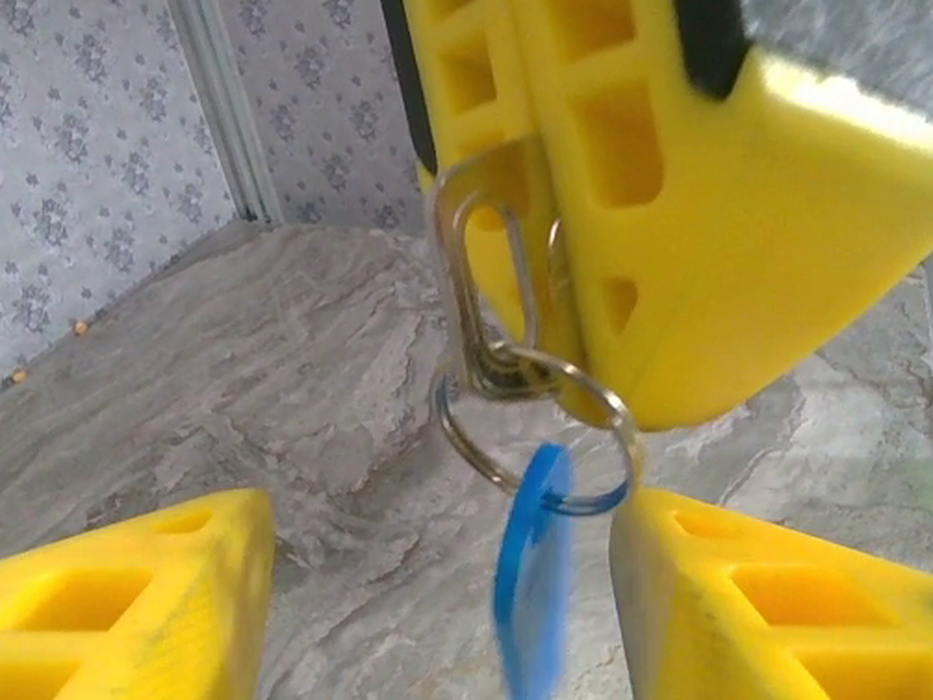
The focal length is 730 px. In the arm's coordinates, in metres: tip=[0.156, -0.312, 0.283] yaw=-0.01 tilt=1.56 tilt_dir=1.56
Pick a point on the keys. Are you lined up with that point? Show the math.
Keys: at (531, 578)
Spot straight below the gripper: below the image
Gap right in the image ≈ 0.010 m
Gap up in the image ≈ -0.008 m, ignoring height (the point only appears above the landing spot because of the viewpoint)
Image right, in the arm's axes = (cos(yaw), sin(yaw)) = (cos(-0.01), sin(-0.01)) = (1.000, -0.010)
Image up, in the arm's axes = (-sin(yaw), cos(yaw)) = (0.010, 1.000)
Move = gap right · image right + gap up · image up = 0.010 · (1.000, -0.010) + (-0.008) · (0.010, 1.000) = (0.010, -0.008) m
New position = tip + move = (0.156, -0.312) + (0.010, -0.008) = (0.166, -0.320) m
Length of the move = √(0.010² + (-0.008)²) = 0.013 m
Lined up (within 0.02 m)? 0.013 < 0.02, so yes
